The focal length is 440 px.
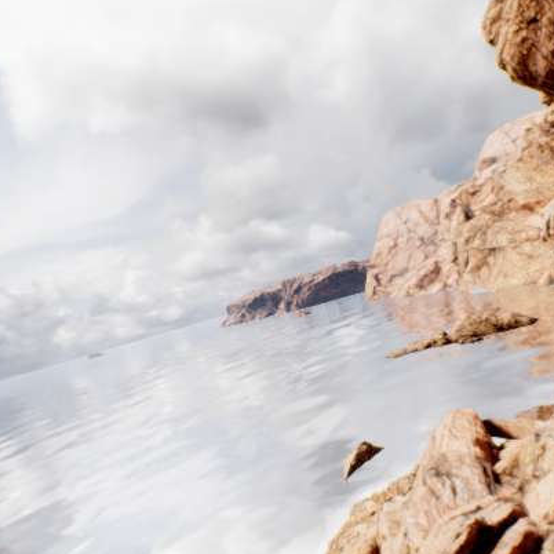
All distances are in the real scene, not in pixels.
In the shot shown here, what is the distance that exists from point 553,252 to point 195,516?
69.4 metres

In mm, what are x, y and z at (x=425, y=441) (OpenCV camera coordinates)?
(9326, 10430, 26374)

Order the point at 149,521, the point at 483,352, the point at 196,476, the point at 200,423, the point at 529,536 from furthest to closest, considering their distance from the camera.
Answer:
the point at 200,423
the point at 483,352
the point at 196,476
the point at 149,521
the point at 529,536

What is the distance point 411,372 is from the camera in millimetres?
42928

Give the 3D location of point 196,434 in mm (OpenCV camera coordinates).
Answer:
(-8008, 16051, 43320)

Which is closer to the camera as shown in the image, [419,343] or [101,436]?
[419,343]

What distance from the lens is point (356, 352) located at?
62070 millimetres

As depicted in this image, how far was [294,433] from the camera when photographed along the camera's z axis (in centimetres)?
3507

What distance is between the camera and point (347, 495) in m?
22.6

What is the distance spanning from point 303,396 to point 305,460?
56.2 ft

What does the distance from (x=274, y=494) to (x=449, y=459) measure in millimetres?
15643

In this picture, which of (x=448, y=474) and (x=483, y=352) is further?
(x=483, y=352)

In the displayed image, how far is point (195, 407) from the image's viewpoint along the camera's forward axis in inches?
2228

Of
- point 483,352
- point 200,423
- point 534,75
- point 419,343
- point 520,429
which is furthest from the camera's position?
point 419,343

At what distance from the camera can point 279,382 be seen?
56913 mm

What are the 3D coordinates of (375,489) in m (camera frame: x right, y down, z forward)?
(5.29, 11.45, 22.33)

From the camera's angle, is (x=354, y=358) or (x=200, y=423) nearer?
(x=200, y=423)

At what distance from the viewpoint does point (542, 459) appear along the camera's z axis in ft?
34.7

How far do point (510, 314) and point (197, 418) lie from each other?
127ft

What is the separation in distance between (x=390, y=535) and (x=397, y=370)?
33751 mm

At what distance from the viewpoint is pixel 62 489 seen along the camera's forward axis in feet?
125

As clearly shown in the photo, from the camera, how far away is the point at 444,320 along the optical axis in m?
66.8

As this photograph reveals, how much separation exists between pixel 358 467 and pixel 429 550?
54.4 ft
